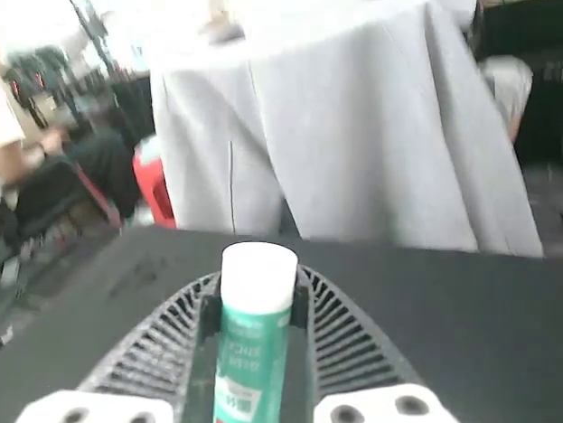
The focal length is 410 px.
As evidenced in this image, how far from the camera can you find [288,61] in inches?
20.44

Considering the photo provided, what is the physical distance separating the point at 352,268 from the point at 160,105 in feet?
1.213

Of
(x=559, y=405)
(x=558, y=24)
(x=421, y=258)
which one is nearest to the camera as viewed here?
(x=559, y=405)

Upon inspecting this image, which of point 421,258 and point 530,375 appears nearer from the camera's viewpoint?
point 530,375

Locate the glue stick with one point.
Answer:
(252, 333)

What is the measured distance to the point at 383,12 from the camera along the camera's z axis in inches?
18.47

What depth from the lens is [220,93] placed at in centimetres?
58.1

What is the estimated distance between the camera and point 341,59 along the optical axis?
50.1cm

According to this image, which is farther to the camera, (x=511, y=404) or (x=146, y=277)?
(x=146, y=277)

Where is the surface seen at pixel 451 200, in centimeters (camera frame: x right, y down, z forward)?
(22.5, -1.5, 54.9)

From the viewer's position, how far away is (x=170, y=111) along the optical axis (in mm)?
612

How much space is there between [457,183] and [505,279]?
0.174 metres

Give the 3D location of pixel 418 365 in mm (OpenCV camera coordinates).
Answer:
(123, 138, 371)

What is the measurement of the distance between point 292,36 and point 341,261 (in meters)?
0.286

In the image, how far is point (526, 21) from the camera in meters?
1.035

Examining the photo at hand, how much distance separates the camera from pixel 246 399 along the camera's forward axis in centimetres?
12.6

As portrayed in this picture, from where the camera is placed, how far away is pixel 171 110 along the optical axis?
61.1 cm

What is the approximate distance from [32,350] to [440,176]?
60.5cm
